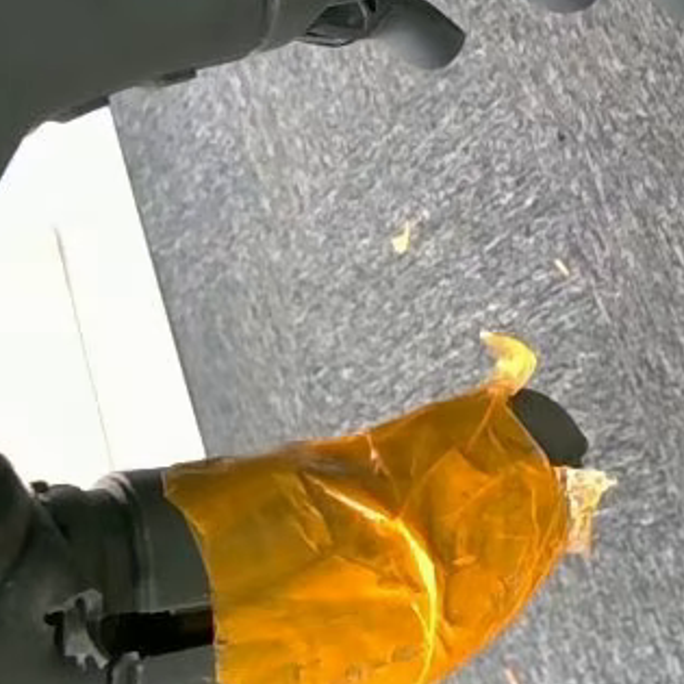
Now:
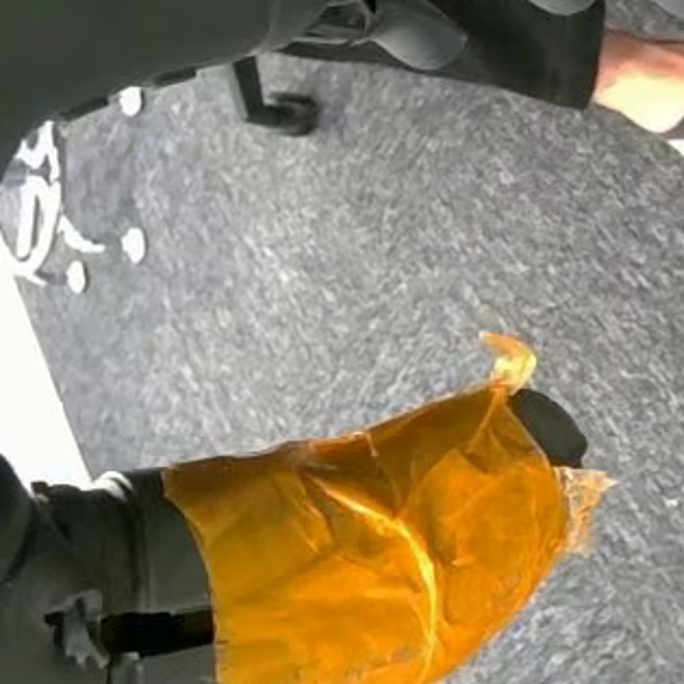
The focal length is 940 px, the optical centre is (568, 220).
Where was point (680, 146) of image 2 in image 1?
out of view
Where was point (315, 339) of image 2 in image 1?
[376, 85]
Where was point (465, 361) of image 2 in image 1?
[534, 148]
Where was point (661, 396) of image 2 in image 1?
out of view
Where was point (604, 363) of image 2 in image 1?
out of view
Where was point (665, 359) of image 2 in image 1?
out of view
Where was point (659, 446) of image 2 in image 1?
out of view
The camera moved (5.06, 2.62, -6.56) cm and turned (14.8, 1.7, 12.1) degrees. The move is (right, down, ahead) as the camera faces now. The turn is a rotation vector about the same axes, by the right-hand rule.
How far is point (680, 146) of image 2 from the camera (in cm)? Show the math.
Match in image 1: out of view, so can't triangulate
Depth ≈ 56.5 cm
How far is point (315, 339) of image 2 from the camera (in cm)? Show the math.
Match in image 1: (376, 85)
Lens distortion: small
Without the rotation = (376, 85) rotated by (-14.8, -1.7, -12.1) degrees = (348, 374)
Parallax in y = 374 - 339 = 35 px
Pixels from centre = 374 - 220 = 154 px
Depth = (focal length × move down - pixels from centre × move ahead) / parallax = (940 × 2.62 - 154 × (-6.56)) / 35 = (2462.8 - (-1010.24)) / 35 = 3473.04 / 35 = 99.2 cm
